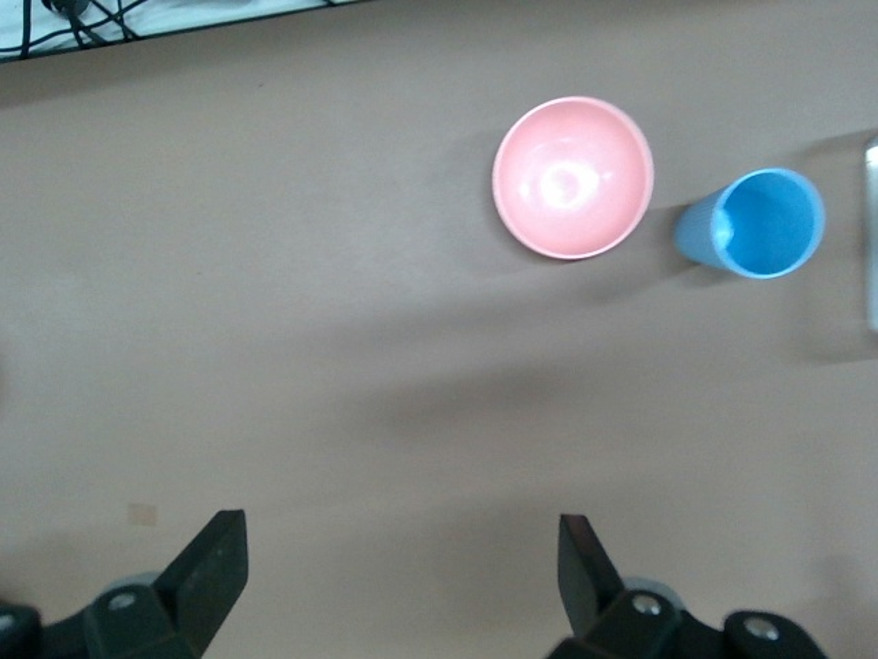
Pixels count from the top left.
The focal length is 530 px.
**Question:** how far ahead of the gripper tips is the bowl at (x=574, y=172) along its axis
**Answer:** 34.8 centimetres

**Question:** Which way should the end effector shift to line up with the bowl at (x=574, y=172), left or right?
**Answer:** right

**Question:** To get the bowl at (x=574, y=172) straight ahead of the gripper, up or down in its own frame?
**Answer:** up

